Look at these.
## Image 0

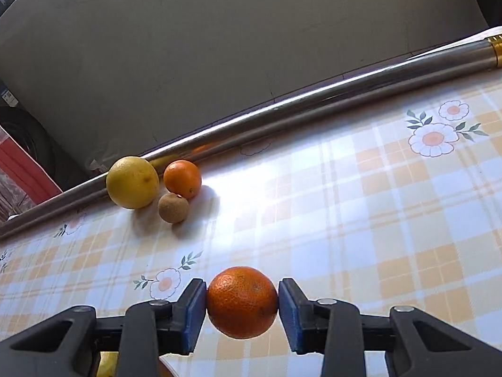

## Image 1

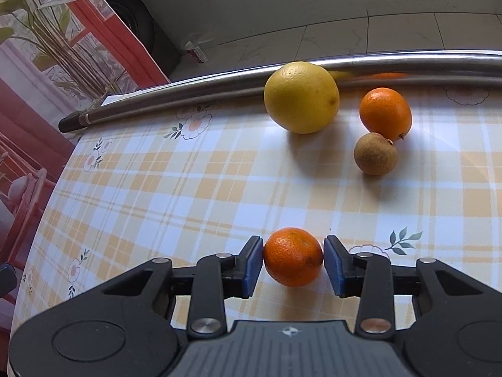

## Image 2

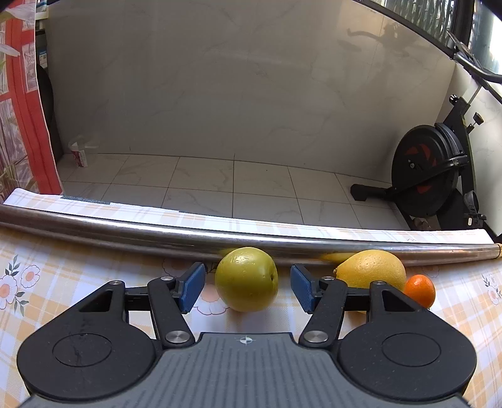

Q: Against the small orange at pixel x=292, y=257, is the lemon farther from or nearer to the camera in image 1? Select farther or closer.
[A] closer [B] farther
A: [B] farther
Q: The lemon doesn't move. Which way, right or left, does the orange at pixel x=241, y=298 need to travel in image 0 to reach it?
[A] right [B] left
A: [B] left
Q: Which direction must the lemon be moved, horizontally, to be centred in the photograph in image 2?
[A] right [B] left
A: [B] left
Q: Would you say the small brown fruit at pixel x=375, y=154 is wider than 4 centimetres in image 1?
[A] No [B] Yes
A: [A] No
